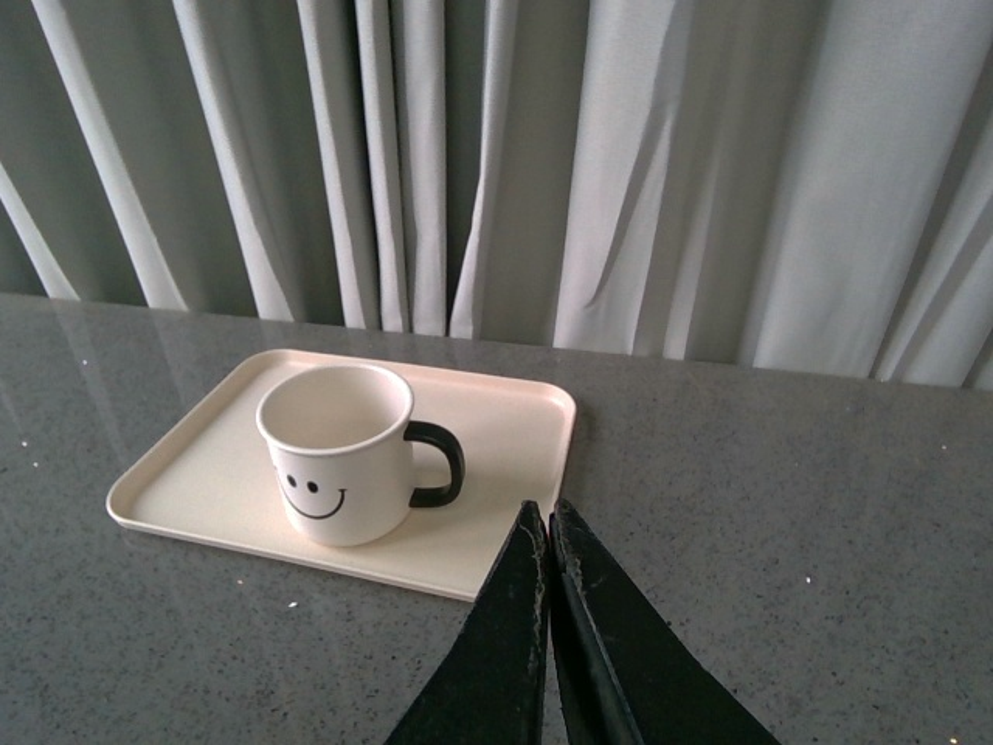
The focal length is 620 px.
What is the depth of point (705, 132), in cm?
46.0
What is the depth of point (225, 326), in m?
0.646
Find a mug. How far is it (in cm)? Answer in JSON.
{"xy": [335, 426], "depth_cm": 42.4}
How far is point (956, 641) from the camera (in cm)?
34.1
